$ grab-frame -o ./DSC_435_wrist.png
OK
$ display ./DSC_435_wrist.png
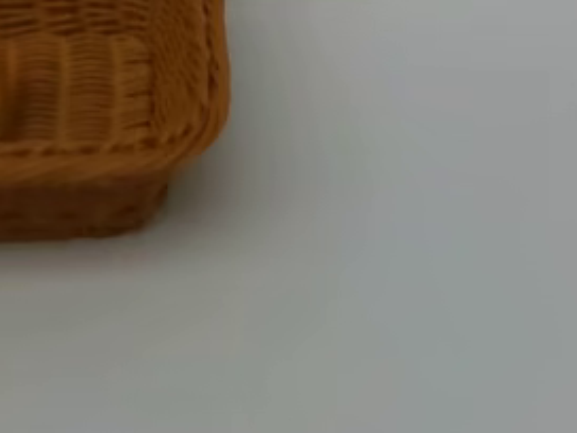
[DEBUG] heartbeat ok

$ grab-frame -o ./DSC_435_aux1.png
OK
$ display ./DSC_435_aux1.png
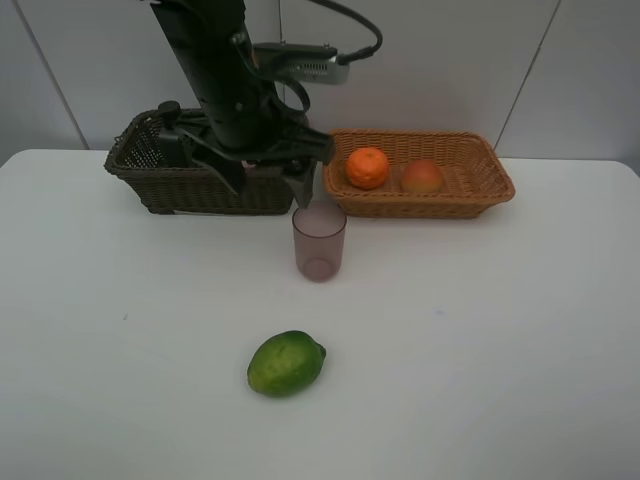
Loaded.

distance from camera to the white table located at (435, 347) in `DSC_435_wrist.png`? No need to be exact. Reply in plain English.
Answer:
19 inches, roughly.
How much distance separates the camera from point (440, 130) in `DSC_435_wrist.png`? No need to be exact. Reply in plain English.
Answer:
23 inches from the camera.
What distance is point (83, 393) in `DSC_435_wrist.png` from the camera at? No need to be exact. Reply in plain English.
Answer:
Roughly 18 inches.
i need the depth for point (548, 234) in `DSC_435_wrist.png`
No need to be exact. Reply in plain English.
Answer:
Maybe 21 inches.
